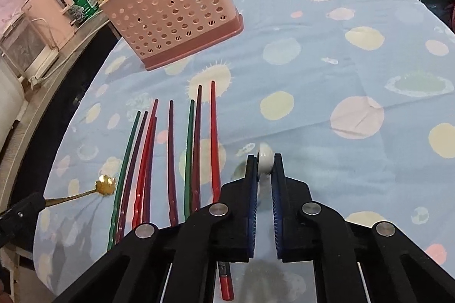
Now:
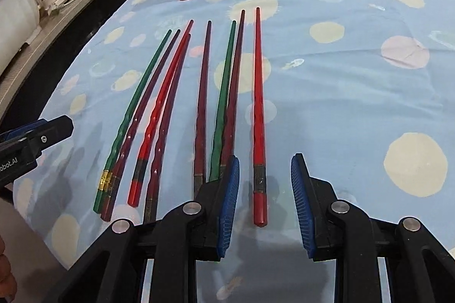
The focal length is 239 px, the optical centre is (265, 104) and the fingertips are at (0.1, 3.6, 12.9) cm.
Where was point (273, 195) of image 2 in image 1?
[236, 276]
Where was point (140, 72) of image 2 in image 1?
[120, 159]
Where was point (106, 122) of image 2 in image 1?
[100, 211]
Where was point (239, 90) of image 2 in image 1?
[201, 181]
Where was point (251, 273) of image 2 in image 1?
out of view
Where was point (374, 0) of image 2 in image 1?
[327, 51]
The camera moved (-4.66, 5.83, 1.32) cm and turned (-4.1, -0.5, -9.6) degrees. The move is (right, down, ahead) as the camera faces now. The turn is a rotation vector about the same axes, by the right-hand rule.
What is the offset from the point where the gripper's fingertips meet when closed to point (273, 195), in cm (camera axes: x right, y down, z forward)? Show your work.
Match in image 1: (236, 276)
Lens distortion: too large to triangulate
Depth ≈ 14.1 cm
Right of the camera ≈ 0.5 cm
Down from the camera ≈ 5.7 cm
From the fingertips = (right, down, depth) - fingertips = (0.5, 5.7, 14.1) - (0.1, 3.6, 12.9) = (0.4, 2.1, 1.2) cm
Between the fingers? no
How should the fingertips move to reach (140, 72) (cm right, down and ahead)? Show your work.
Match in image 1: (120, 159)
Lens distortion: too large to triangulate
Depth ≈ 25.4 cm
Right of the camera ≈ -14.7 cm
Down from the camera ≈ -3.8 cm
From the fingertips = (right, down, depth) - fingertips = (-14.7, -3.8, 25.4) - (0.1, 3.6, 12.9) = (-14.8, -7.4, 12.5) cm
Between the fingers? no
